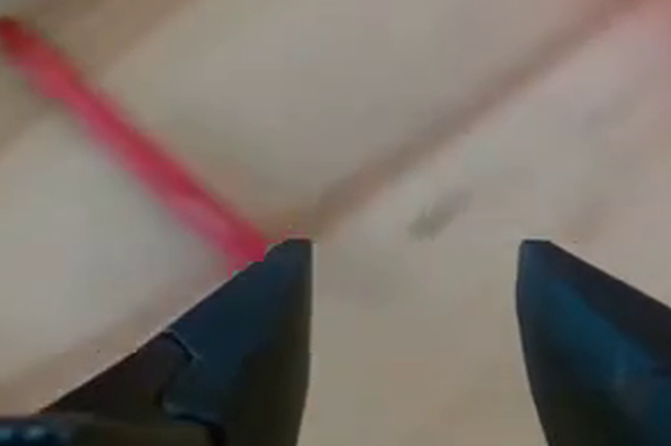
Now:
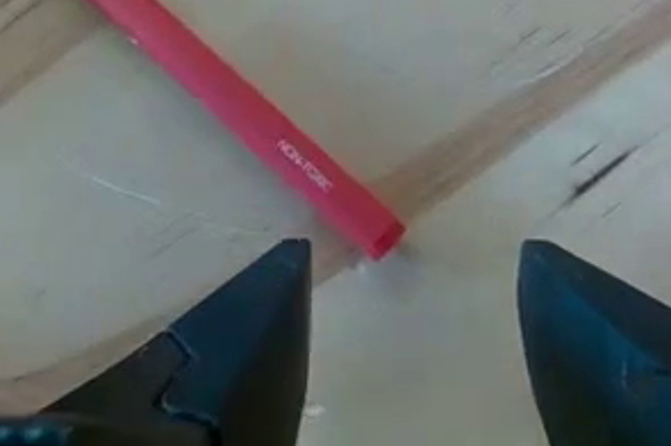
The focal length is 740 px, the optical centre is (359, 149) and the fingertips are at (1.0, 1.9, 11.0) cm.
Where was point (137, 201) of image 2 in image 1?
[80, 246]
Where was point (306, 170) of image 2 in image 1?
[209, 219]
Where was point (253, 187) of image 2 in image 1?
[163, 235]
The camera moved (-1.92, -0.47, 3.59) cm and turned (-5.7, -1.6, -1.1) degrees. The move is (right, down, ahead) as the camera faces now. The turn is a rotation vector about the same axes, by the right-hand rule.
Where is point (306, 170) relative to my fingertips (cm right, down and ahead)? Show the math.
Match in image 1: (209, 219)
Lens distortion: small
Corrected for the turn = (209, 219) rotated by (5.7, 1.6, 1.1) degrees = (230, 142)
Parallax in x = 230 − 306 = -76 px
Pixels from centre = 230 − 359 = -129 px
Depth = (focal length × move right − pixels from centre × move ahead) / parallax = (740 × (-1.92) − (-129) × 3.59) / (-76) = (-1420.8 − (-463.11)) / (-76) = -957.69 / (-76) = 12.6 cm
Right of the camera = (x − centre x) × depth / focal length = (306 − 359) × 12.6 / 740 = -0.9 cm
Down from the camera = (y − centre y) × depth / focal length = (170 − 149) × 12.6 / 740 = 0.4 cm
Offset = (right, down, depth) − fingertips = (-0.9, 0.4, 12.6) − (1.0, 1.9, 11.0) = (-1.9, -1.5, 1.6) cm
If I closed now, would that point be between the fingertips? no
